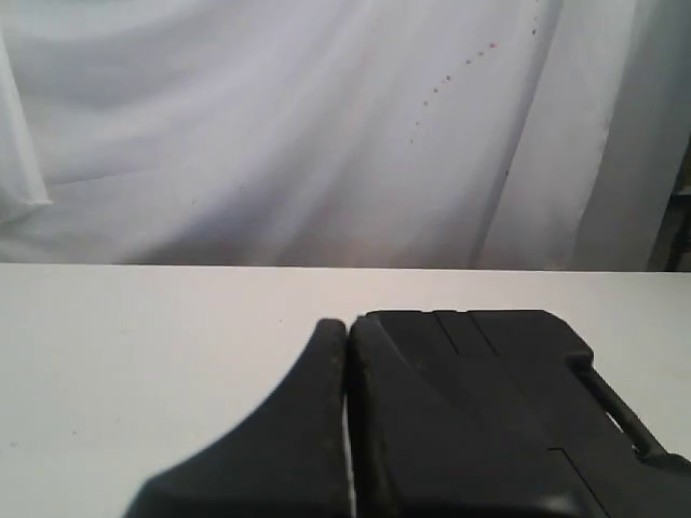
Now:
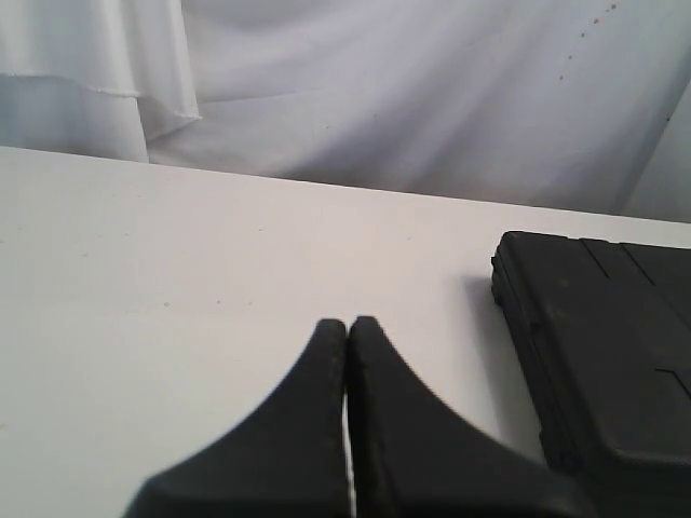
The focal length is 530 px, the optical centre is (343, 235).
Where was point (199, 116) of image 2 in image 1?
[49, 200]
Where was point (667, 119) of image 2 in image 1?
[507, 173]
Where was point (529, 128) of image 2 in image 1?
[390, 190]
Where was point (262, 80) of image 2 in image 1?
[118, 159]
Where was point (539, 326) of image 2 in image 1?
hidden
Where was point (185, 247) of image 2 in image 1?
[30, 366]
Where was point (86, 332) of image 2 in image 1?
out of view
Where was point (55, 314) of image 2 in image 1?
out of view
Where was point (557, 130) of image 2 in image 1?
[414, 189]
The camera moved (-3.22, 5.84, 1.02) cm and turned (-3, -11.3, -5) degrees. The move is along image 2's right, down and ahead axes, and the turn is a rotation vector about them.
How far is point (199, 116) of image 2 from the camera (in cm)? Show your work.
In image 1: (49, 200)
Lens distortion: small
Without the rotation = (49, 200) rotated by (3, 11.3, 5) degrees = (177, 157)
Shift in y = 157 - 116 = 41 px
Pixels from centre = 157 - 235 = -78 px
Depth = (focal length · move down - pixels from centre · move ahead) / shift = (530 · 5.84 - (-78) · 1.02) / 41 = (3095.2 - (-79.56)) / 41 = 3174.76 / 41 = 77.4 cm
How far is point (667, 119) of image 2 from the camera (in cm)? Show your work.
In image 1: (507, 173)
Lens distortion: small
Without the rotation = (507, 173) rotated by (3, 11.3, 5) degrees = (639, 159)
Shift in y = 159 - 119 = 40 px
Pixels from centre = 159 - 235 = -76 px
Depth = (focal length · move down - pixels from centre · move ahead) / shift = (530 · 5.84 - (-76) · 1.02) / 40 = (3095.2 - (-77.52)) / 40 = 3172.72 / 40 = 79.3 cm
